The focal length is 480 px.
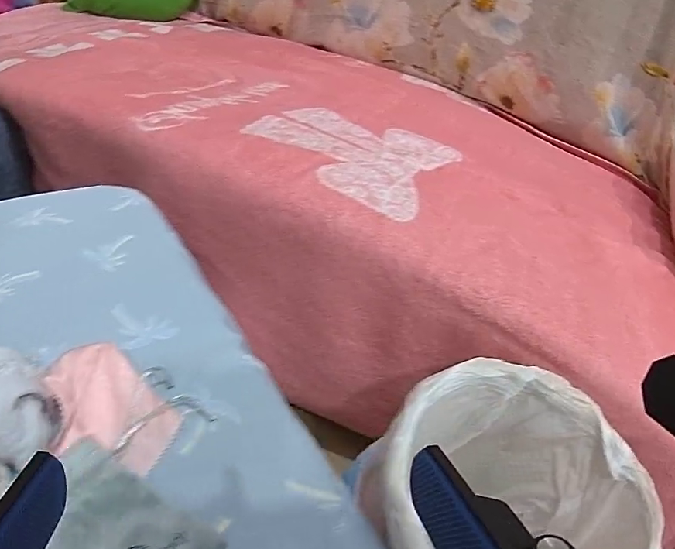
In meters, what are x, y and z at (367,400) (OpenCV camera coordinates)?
(0.033, 0.127, 0.476)

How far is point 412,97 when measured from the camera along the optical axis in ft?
2.680

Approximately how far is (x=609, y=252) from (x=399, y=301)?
34.0 cm

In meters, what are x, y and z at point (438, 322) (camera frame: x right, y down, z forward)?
(0.091, 0.041, 0.417)

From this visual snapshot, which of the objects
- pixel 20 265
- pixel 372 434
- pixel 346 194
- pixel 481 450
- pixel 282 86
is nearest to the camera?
pixel 20 265

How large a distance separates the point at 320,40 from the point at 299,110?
531 millimetres

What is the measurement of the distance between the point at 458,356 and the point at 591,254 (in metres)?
0.256

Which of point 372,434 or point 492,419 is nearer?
point 492,419

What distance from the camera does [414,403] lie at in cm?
30.1

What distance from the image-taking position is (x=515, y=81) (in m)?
0.888

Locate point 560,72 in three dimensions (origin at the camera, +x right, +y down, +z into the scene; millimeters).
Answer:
(465, -406, 824)

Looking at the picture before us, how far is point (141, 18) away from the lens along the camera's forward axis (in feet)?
3.221

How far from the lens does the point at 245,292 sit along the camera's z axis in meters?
0.486

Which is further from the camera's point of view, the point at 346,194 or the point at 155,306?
the point at 346,194

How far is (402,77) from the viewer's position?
949mm

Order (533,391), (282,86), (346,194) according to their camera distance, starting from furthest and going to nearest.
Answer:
(282,86) > (346,194) > (533,391)

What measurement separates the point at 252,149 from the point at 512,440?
37.4 centimetres

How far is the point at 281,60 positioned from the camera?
0.830 meters

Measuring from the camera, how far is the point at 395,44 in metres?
0.963

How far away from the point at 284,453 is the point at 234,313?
0.259 meters

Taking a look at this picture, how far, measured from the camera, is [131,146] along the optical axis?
1.564 ft

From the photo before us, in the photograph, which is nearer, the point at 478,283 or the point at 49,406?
the point at 49,406

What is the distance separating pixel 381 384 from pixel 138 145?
0.360m
